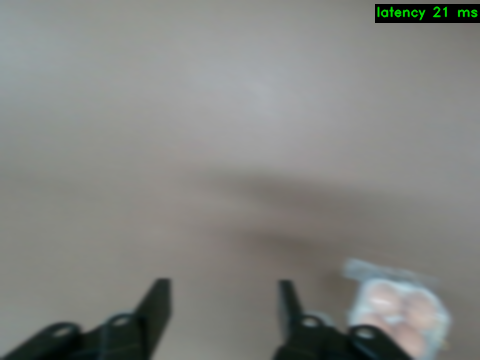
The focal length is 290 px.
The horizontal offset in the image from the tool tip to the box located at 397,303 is 224 millimeters to the right.
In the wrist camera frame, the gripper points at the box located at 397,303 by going down.
